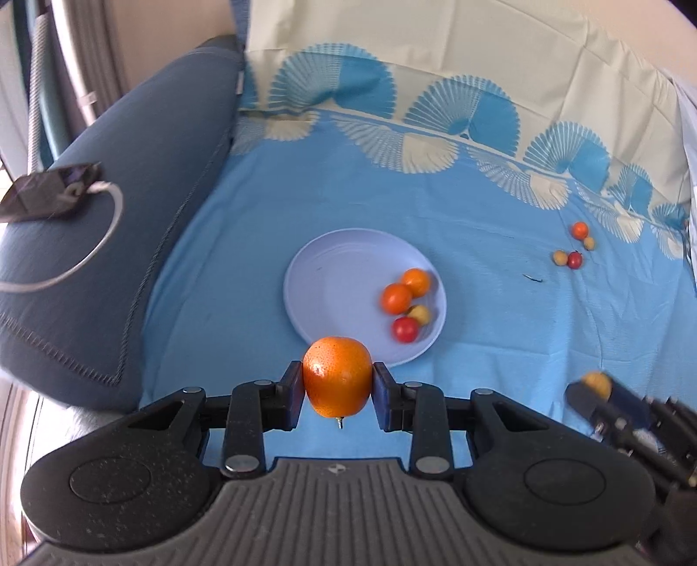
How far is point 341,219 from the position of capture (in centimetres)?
47.1

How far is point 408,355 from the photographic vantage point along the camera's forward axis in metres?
0.354

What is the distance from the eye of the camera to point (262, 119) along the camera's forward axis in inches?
22.74

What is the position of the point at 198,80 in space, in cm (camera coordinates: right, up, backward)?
(-24.4, 36.3, -43.4)

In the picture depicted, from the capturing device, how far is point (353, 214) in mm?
480

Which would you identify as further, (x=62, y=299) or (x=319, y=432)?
(x=319, y=432)

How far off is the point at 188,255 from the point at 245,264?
3.22 inches

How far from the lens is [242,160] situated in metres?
0.510

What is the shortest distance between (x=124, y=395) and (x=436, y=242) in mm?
458

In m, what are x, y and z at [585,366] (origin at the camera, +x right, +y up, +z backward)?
(0.366, -0.113, -0.373)

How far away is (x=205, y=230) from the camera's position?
0.426 meters

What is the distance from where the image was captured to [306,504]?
0.162ft

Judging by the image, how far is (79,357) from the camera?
0.218m

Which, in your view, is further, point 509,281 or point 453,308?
point 509,281

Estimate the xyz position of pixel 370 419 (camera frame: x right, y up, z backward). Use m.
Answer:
(0.032, -0.135, -0.323)

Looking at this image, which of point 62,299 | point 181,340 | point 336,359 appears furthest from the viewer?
point 181,340

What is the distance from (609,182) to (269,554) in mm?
960

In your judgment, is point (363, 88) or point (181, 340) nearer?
point (181, 340)

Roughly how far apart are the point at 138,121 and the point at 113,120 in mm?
42

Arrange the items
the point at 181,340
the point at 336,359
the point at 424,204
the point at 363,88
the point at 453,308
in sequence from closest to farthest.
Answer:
the point at 336,359, the point at 181,340, the point at 453,308, the point at 424,204, the point at 363,88

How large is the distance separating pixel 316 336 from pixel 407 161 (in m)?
0.388

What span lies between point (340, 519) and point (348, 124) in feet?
2.115

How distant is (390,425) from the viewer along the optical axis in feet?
0.333
